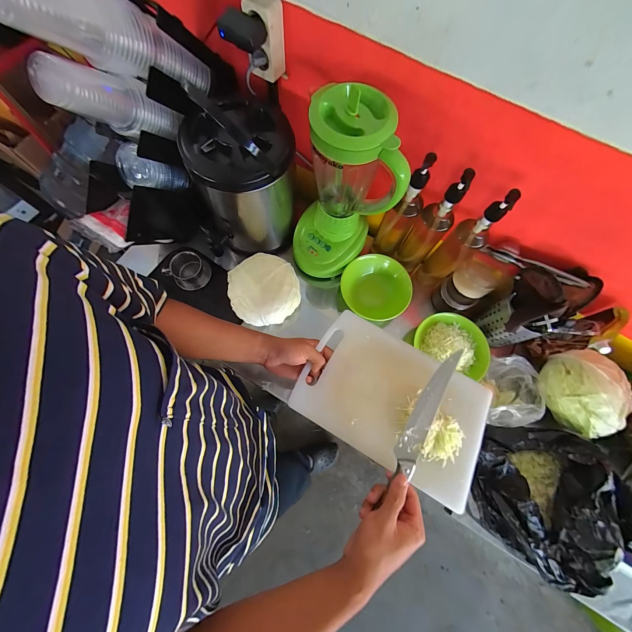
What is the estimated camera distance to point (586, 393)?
1.835ft

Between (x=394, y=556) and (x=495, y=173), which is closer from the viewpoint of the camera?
(x=394, y=556)

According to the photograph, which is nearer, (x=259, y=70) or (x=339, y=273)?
(x=259, y=70)

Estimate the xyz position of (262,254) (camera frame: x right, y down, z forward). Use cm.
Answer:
(-12.9, -14.8, 66.3)

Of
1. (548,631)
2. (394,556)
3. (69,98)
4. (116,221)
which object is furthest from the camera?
(548,631)

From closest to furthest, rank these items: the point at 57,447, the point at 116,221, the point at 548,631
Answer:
the point at 57,447 → the point at 116,221 → the point at 548,631

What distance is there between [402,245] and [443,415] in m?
0.410

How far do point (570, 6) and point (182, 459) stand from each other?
62.5 centimetres

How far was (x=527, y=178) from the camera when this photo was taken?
18.07 inches

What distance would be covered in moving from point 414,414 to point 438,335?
1.000 ft

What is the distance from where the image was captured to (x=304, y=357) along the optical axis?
0.468m

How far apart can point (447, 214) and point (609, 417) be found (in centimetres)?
52.5

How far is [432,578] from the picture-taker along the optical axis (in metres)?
1.165

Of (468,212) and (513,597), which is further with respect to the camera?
(513,597)

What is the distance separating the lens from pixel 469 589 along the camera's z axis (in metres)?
1.131

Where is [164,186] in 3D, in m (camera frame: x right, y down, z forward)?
(-0.333, -0.285, 0.605)

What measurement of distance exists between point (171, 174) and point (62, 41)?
0.231 m

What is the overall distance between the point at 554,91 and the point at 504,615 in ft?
5.768

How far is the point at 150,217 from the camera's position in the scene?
742mm

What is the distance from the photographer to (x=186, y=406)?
0.284 m

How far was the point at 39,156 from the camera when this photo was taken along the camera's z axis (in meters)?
0.777

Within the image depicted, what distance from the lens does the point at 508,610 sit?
113.4cm

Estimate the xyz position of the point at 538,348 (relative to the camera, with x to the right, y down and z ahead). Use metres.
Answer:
(0.545, 0.080, 0.672)
